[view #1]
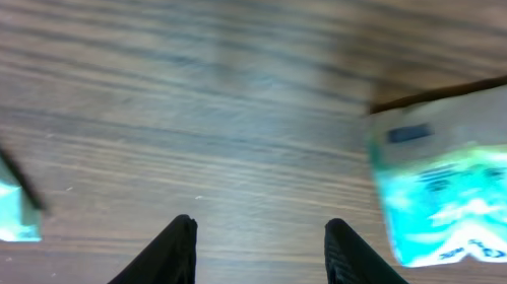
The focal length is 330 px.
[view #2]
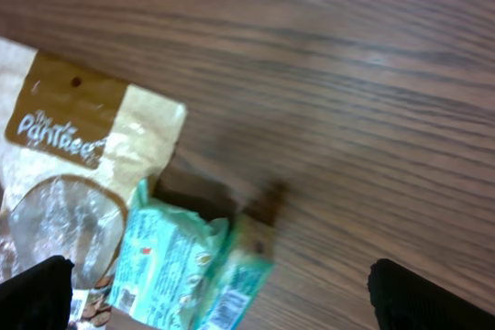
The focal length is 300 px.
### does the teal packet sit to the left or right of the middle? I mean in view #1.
Right

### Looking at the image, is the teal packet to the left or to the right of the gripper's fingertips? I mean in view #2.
Left

